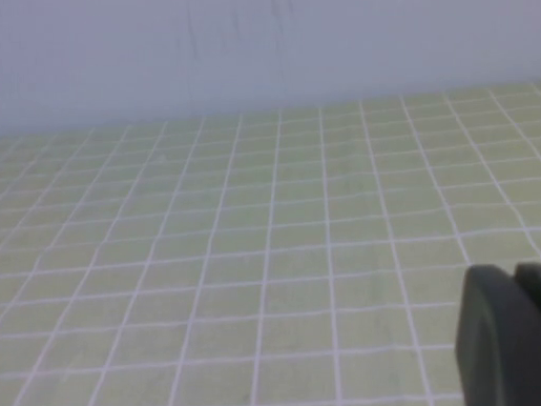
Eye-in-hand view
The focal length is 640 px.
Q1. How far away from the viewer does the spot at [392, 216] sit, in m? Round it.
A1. Somewhere near 0.55 meters.

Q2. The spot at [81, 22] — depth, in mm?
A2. 756 millimeters from the camera.

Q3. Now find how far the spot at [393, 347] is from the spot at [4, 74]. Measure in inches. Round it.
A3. 24 inches

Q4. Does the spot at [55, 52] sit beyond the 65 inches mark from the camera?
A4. No.

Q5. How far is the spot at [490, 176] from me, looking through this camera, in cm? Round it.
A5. 60 centimeters or so.

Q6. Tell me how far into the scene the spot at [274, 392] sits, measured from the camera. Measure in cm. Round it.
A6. 38 centimeters or so.

